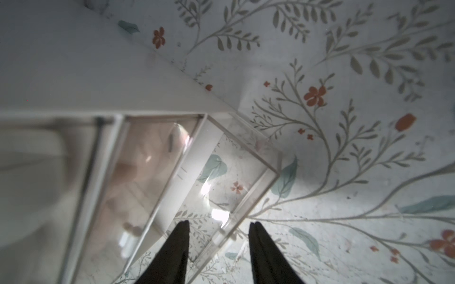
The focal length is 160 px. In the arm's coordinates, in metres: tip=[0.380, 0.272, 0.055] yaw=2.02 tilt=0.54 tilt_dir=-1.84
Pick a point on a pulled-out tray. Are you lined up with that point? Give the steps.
Pulled-out tray: pixel (236, 176)
Spot straight below the gripper: (243, 196)
Gap right in the picture ≈ -0.007 m
Gap up in the picture ≈ 0.016 m
Picture right, in the arm's axes = (cos(yaw), sin(yaw)) = (cos(2.02), sin(2.02)) = (-0.434, 0.901)
Picture up, in the arm's axes = (-sin(yaw), cos(yaw)) = (-0.901, -0.434)
Move = gap right × picture right + gap up × picture up = -0.007 × (-0.434, 0.901) + 0.016 × (-0.901, -0.434) = (-0.011, -0.013) m
Goal = tip + move = (0.380, 0.272) + (-0.011, -0.013) = (0.369, 0.259) m
Length of the move = √((-0.011)² + (-0.013)²) = 0.017 m
Lined up (within 0.02 m)? 0.017 < 0.02, so yes
